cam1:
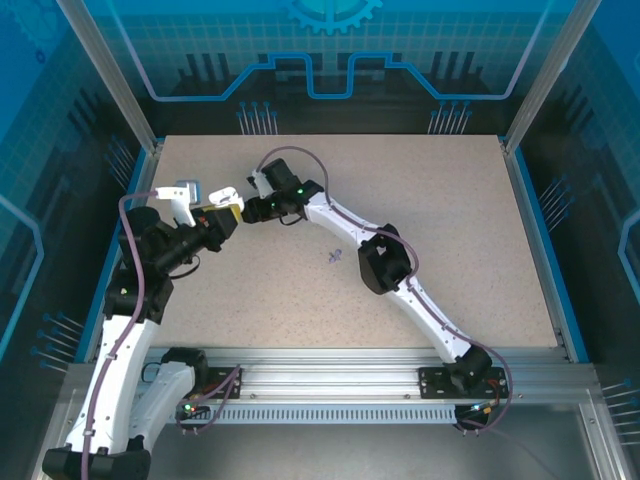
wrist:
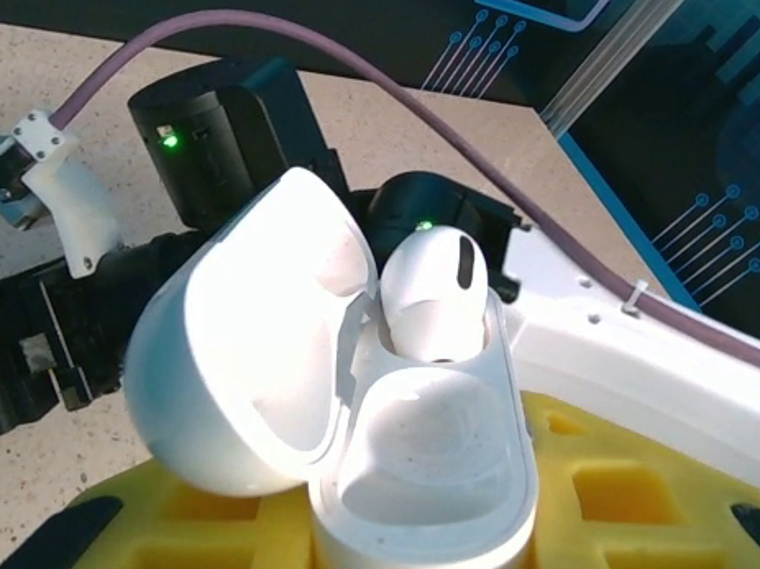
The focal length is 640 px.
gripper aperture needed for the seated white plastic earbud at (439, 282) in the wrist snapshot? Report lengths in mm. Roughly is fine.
14 mm
